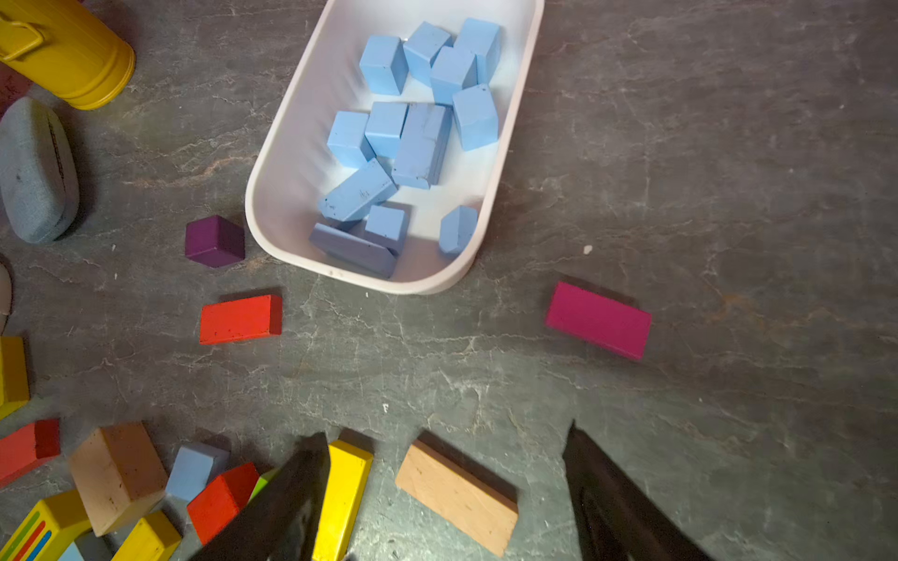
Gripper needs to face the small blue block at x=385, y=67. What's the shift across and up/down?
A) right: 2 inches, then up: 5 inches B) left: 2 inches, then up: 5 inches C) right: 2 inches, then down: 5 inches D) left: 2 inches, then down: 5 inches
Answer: B) left: 2 inches, then up: 5 inches
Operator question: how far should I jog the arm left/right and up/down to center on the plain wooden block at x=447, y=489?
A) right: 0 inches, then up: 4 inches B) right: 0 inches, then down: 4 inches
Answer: B) right: 0 inches, then down: 4 inches
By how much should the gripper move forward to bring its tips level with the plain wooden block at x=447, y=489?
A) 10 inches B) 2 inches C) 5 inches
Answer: B) 2 inches
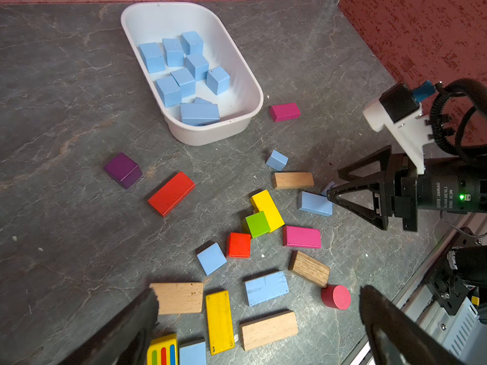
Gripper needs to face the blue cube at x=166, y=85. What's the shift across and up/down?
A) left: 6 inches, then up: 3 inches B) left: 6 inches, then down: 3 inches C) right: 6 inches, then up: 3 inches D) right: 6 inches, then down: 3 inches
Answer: A) left: 6 inches, then up: 3 inches
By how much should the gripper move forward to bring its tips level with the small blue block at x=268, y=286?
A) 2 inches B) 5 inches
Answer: B) 5 inches
